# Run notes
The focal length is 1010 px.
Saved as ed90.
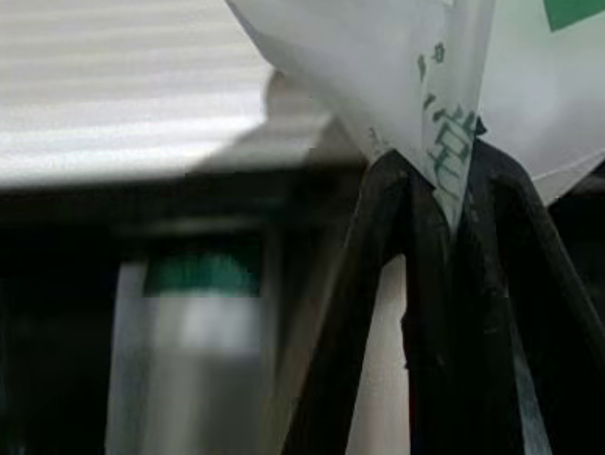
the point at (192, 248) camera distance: 22 centimetres
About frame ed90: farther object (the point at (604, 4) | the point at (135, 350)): the point at (135, 350)
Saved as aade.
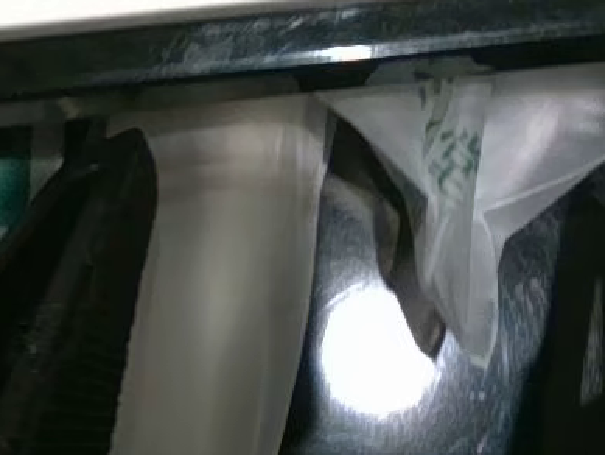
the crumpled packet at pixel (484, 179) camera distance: 16 centimetres
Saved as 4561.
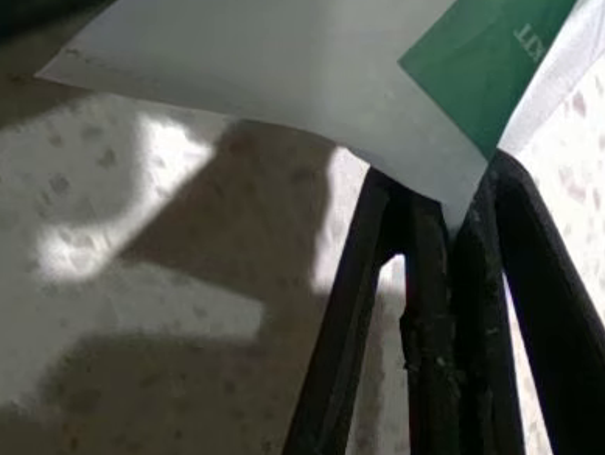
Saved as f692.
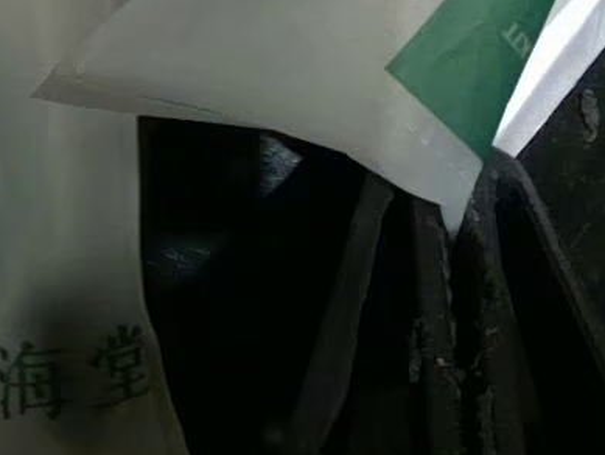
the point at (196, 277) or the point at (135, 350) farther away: the point at (196, 277)
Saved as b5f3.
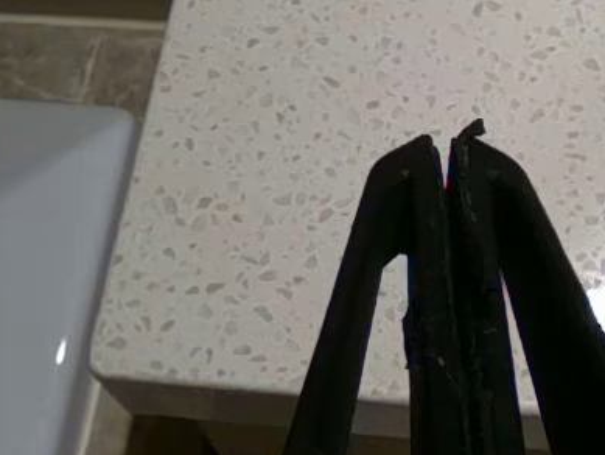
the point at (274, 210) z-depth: 29 centimetres
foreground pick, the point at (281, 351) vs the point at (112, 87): the point at (281, 351)
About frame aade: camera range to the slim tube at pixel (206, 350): 16 centimetres
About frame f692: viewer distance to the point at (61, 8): 13 centimetres
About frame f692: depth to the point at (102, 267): 13 centimetres
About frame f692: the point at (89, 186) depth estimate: 13 centimetres
